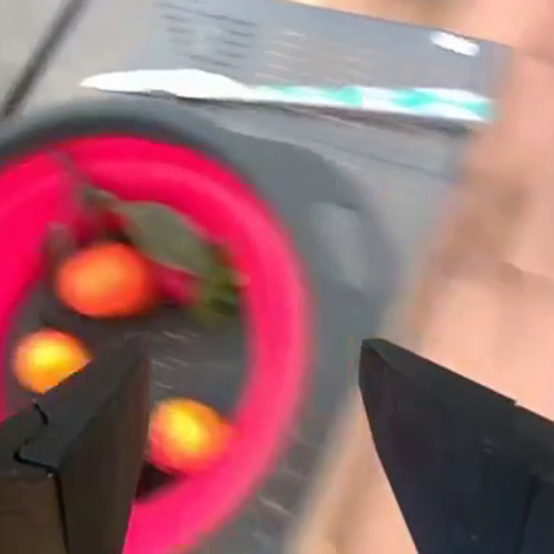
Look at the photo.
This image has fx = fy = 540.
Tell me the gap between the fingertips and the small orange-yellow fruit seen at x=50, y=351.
16.7 cm

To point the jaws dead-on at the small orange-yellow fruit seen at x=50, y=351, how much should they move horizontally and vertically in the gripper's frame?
left: 8.5 cm; down: 6.9 cm

